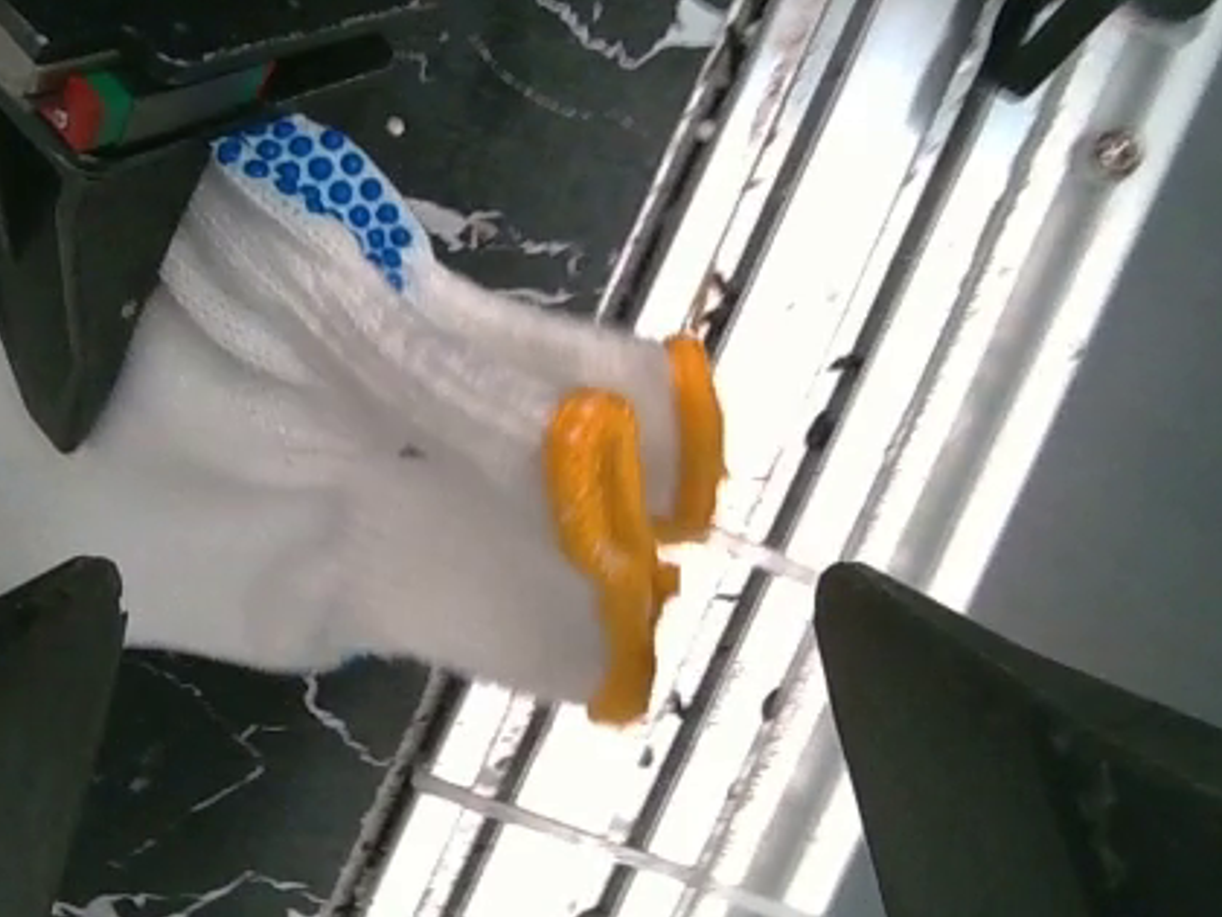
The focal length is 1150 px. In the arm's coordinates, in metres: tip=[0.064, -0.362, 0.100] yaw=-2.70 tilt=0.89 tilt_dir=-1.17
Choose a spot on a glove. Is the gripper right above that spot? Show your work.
Glove: at (292, 499)
Spot straight below the gripper: (462, 574)
Error right in the picture ≈ -0.026 m
Error up in the picture ≈ 0.010 m
Picture right, in the arm's axes = (cos(yaw), sin(yaw)) = (cos(-2.70), sin(-2.70)) = (-0.904, -0.427)
Picture up, in the arm's axes = (-sin(yaw), cos(yaw)) = (0.427, -0.904)
Move = error right · picture right + error up · picture up = -0.026 · (-0.904, -0.427) + 0.010 · (0.427, -0.904) = (0.028, 0.002) m
Target = tip + move = (0.064, -0.362) + (0.028, 0.002) = (0.092, -0.360) m
Length of the move = √(0.028² + 0.002²) = 0.028 m
Lined up (within 0.02 m)? 0.028 ≥ 0.02, so no
